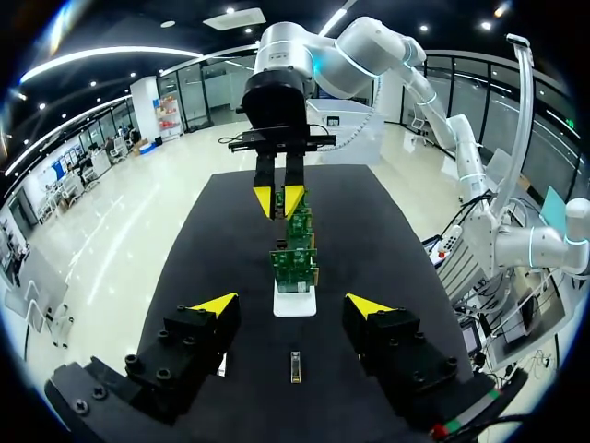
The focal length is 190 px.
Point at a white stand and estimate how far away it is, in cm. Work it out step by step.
Location: (289, 304)
Edges: (274, 299), (316, 301)
Size in the image = √((316 - 274)² + (301 - 299)²) = 42 px
True size ≈ 8.0 cm
Depth = focal length · true size / size in the image = 190 · 8.0 / 42 = 36.2 cm
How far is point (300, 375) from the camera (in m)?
0.245
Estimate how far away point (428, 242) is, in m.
0.931
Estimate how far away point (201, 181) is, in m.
2.498
